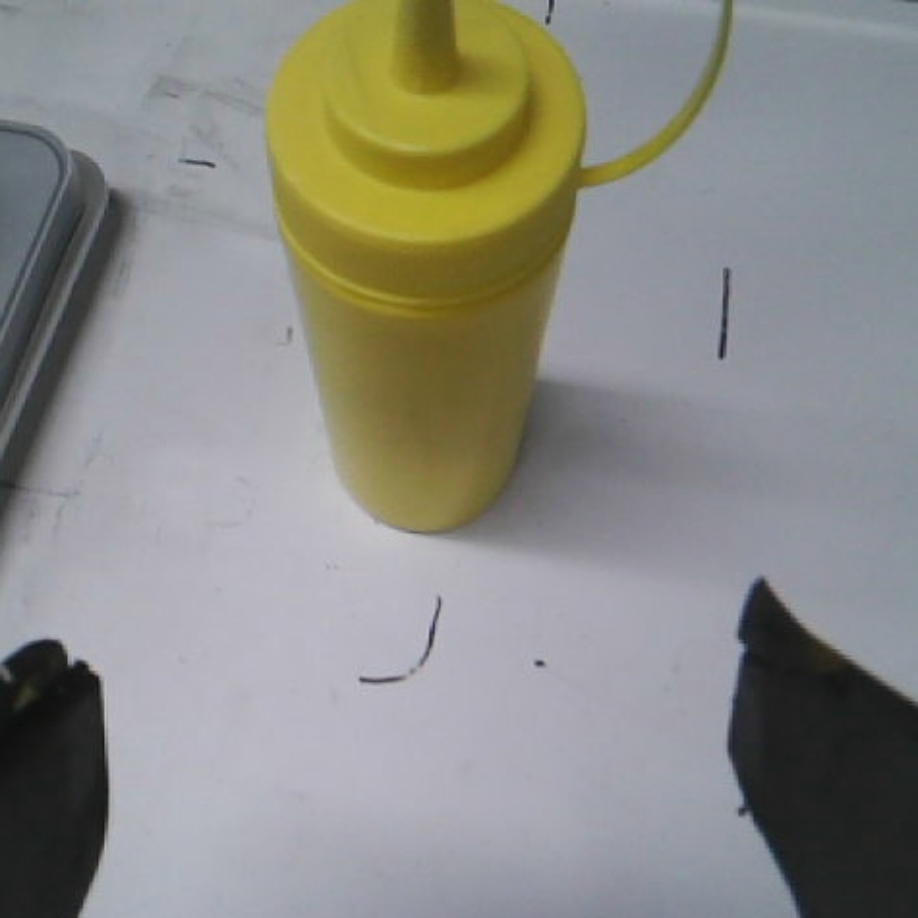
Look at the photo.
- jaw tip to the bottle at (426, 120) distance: 99 mm
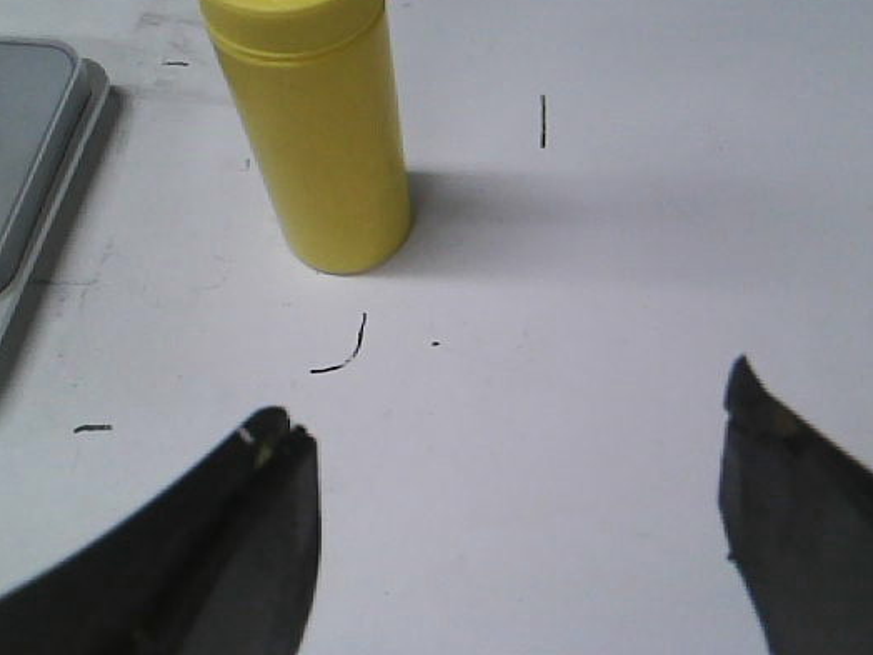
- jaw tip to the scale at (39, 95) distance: 378 mm
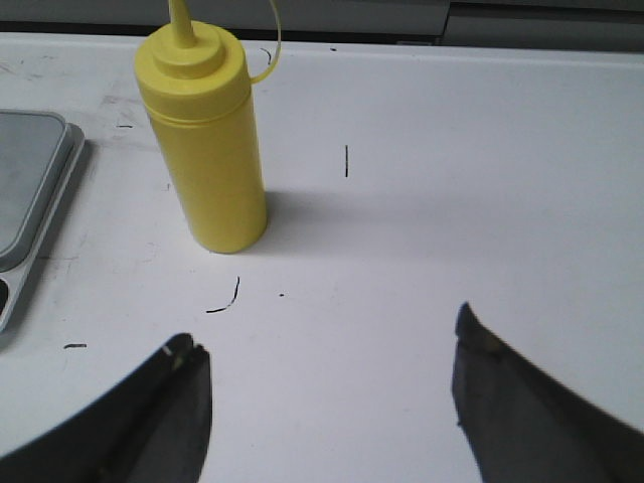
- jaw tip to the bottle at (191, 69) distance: 194 mm
